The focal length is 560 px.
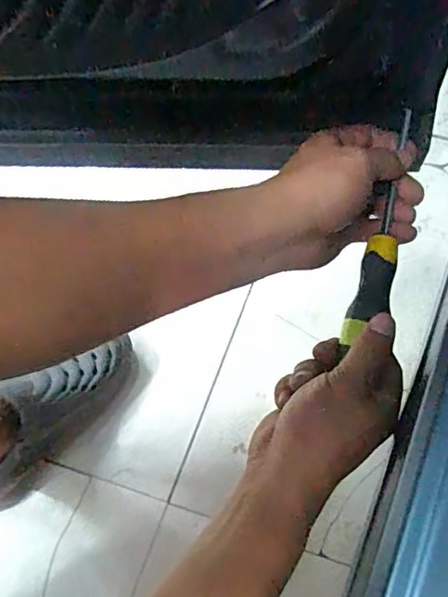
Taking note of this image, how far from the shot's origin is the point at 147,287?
330 mm

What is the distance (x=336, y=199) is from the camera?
1.160ft

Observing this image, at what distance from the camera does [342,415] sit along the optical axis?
1.031 feet

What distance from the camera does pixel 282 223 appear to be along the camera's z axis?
34.4 centimetres

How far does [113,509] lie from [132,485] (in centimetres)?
3.5

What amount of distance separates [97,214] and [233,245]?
3.01 inches

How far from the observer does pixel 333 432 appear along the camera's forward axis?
12.18 inches

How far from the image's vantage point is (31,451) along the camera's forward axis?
25.75 inches

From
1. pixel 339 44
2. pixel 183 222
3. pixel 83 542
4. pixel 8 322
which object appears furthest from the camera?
pixel 83 542

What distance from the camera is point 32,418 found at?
0.644 meters

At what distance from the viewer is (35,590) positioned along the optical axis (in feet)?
2.136

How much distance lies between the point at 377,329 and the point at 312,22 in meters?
0.197

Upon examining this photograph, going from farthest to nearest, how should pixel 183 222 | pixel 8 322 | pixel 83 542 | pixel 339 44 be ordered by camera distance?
pixel 83 542 > pixel 339 44 > pixel 183 222 > pixel 8 322

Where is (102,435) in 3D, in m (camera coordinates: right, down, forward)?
(-0.147, 0.169, 0.685)

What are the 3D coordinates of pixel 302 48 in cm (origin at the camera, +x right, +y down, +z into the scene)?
(5.4, -16.1, 38.8)

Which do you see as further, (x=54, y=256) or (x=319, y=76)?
(x=319, y=76)

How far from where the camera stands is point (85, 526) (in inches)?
25.61

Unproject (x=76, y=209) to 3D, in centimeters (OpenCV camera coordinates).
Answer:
(-7.8, -4.6, 32.2)

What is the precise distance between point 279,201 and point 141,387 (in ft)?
1.386

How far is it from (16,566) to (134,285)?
0.504 metres

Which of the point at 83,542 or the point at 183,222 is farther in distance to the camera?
the point at 83,542

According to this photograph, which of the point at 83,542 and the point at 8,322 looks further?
the point at 83,542

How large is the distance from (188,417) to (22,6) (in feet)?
1.760
